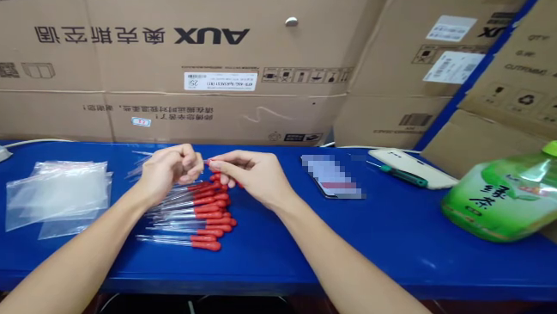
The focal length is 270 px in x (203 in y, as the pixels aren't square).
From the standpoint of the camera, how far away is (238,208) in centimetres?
47.8

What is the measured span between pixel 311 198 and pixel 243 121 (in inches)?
9.93

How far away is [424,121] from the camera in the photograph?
2.570ft

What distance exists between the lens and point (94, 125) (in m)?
0.54

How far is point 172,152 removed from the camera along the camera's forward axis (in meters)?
0.38

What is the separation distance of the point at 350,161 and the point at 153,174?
0.47m

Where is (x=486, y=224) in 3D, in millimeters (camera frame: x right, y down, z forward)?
(287, 125, 534)

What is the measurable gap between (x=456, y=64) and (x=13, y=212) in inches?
35.39

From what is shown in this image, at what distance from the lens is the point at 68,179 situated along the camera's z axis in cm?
42.6

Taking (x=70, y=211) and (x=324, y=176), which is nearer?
(x=70, y=211)

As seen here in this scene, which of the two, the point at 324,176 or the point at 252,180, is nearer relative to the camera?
the point at 252,180

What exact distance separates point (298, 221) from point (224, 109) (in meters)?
0.34

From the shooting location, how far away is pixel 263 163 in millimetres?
416

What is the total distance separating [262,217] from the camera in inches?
18.77

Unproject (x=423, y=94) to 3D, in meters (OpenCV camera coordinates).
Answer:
(0.300, -0.183, 0.718)

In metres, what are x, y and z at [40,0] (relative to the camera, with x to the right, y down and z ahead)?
(-0.377, -0.342, 0.332)

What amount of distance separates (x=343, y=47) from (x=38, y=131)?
69.8cm

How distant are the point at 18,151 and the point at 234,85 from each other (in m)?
0.51

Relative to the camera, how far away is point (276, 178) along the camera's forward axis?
0.42 metres

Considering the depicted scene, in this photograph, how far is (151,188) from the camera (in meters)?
0.35
